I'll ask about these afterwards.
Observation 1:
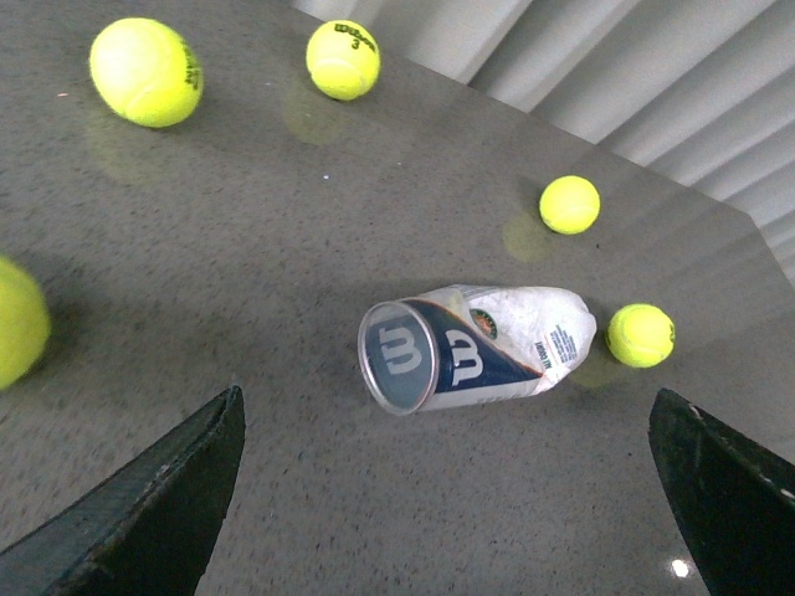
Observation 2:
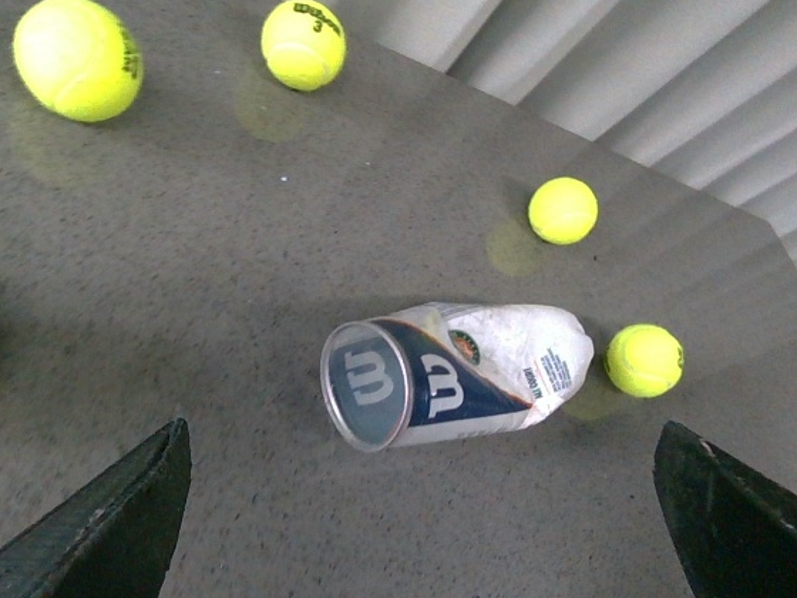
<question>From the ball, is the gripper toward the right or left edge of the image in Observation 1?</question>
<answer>right</answer>
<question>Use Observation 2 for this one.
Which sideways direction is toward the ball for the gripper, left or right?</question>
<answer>left</answer>
